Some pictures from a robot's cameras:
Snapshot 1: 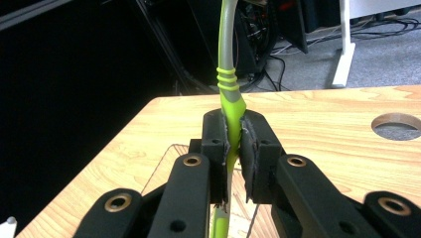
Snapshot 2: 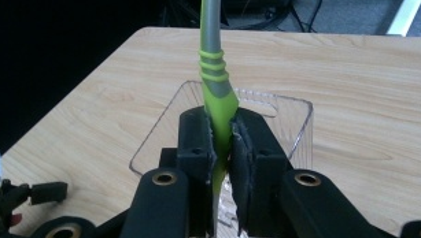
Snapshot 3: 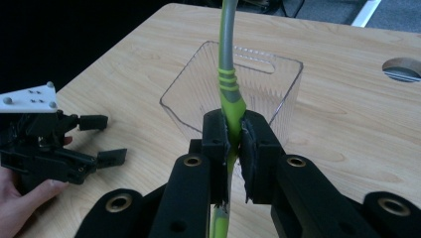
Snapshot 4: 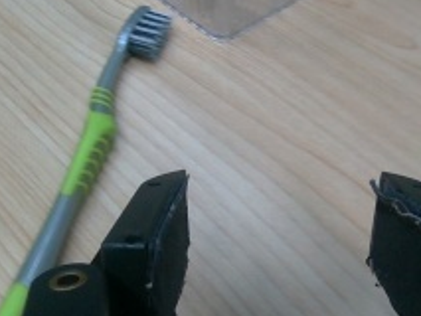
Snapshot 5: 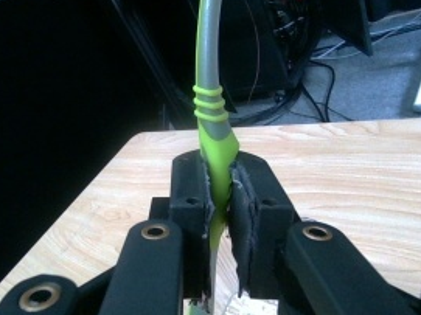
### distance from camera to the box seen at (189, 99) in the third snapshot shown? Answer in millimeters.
Around 249 mm

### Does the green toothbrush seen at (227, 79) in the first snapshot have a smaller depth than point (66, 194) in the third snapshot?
Yes

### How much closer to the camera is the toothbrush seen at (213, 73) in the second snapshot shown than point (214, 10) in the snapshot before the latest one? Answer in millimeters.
102 mm

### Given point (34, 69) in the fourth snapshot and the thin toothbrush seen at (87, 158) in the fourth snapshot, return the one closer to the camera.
The thin toothbrush seen at (87, 158) in the fourth snapshot

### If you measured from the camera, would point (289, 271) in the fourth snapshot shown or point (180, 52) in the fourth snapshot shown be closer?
Point (289, 271) in the fourth snapshot shown

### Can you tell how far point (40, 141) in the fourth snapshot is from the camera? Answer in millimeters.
Around 168 mm

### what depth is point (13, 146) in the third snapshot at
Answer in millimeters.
Around 232 mm

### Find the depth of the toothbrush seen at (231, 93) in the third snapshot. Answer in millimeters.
Around 95 mm

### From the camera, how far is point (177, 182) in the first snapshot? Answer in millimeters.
Around 62 mm

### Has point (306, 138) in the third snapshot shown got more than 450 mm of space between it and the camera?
No

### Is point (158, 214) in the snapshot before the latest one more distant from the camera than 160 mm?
No

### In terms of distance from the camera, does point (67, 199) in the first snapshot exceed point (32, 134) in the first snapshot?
No

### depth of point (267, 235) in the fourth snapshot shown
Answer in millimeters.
Around 150 mm

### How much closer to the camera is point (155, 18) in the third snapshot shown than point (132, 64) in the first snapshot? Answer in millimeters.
715 mm

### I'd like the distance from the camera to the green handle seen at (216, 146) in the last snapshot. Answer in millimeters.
Around 98 mm

